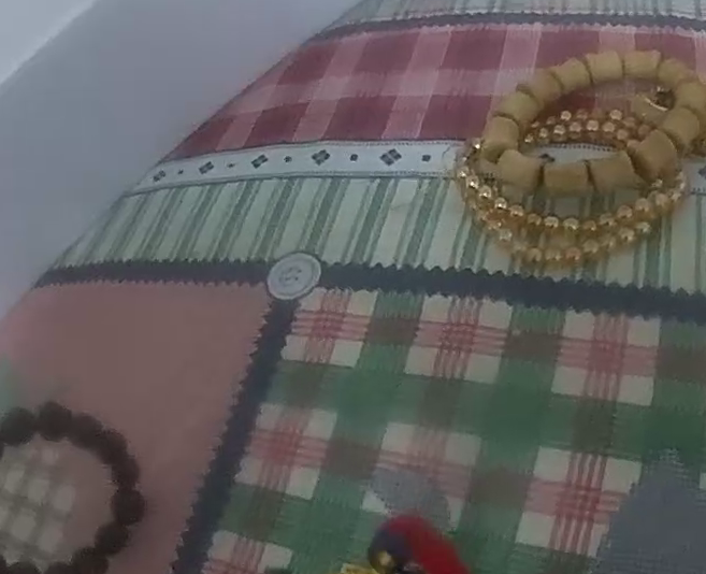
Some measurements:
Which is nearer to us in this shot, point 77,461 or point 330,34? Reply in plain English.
Point 77,461 is closer.
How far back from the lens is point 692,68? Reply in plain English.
10.1 inches.
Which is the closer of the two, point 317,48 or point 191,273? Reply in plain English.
It looks like point 191,273 is nearer.
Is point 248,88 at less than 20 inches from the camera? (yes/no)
Yes
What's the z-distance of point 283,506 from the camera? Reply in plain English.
8.1 inches, roughly.
